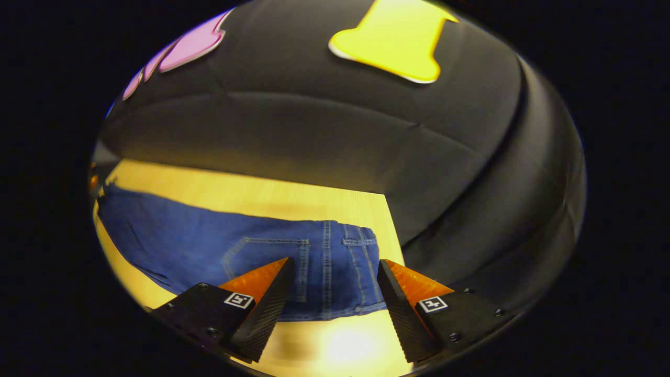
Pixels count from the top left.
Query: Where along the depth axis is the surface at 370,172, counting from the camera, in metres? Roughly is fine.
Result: 0.33 m, roughly.
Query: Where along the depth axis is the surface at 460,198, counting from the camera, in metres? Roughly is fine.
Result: 0.38 m, roughly.
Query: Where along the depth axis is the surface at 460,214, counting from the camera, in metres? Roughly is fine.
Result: 0.37 m, roughly.
